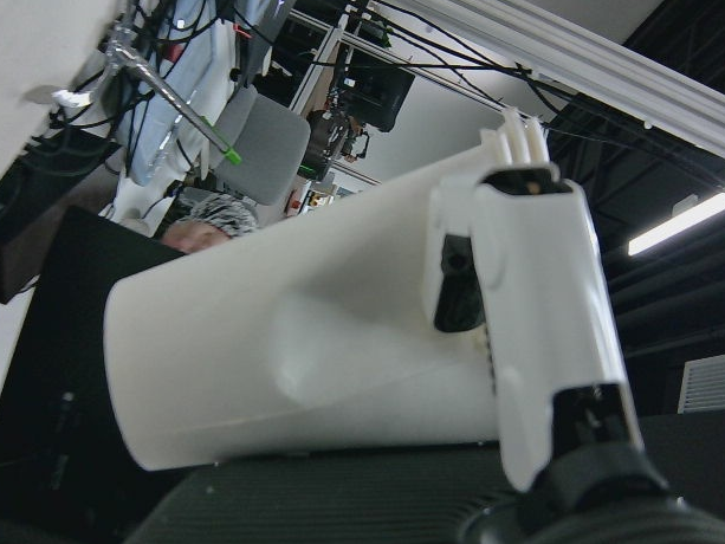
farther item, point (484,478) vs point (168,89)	point (168,89)
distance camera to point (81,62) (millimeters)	498
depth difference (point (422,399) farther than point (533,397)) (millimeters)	58
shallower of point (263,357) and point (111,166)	point (263,357)
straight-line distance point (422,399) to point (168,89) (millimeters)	604
